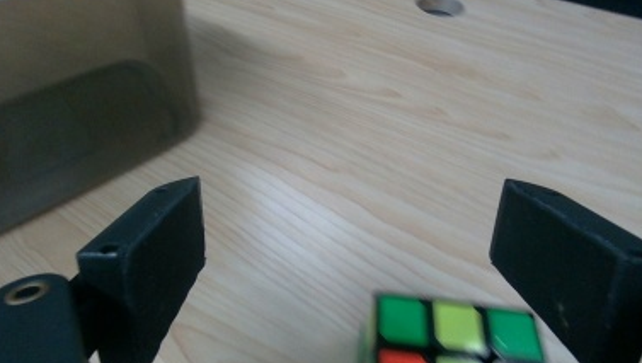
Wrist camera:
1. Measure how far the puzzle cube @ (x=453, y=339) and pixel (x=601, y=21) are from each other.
I'd say 41.0 cm.
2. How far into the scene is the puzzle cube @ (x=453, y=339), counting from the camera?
Approximately 12.2 cm.
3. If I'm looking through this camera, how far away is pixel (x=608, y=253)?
6.3 cm.
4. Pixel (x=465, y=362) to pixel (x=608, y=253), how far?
That's roughly 7.1 cm.
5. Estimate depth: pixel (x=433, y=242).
Its depth is about 21.0 cm.
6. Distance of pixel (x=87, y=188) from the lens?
Approximately 22.7 cm.
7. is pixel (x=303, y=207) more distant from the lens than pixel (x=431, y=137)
nope
